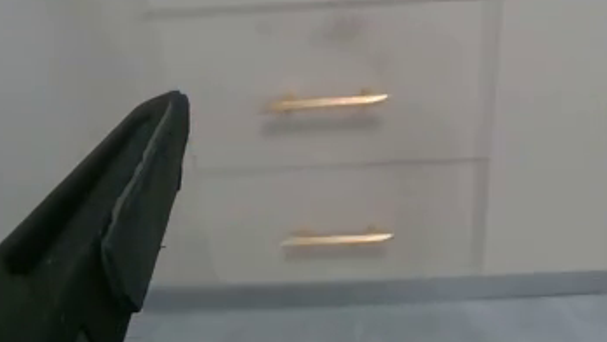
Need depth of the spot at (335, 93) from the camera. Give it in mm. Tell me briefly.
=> In this image, the depth of the spot at (335, 93) is roughly 706 millimetres.
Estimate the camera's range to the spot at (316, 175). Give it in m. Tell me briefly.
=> Along the camera's viewing axis, the spot at (316, 175) is 0.79 metres out.
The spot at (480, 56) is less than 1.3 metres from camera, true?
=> yes
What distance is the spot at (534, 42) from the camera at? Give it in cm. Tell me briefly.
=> The spot at (534, 42) is at a depth of 65 centimetres.
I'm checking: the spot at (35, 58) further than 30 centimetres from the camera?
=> yes
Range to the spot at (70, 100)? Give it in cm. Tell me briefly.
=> The estimated depth of the spot at (70, 100) from the camera is 74 centimetres.
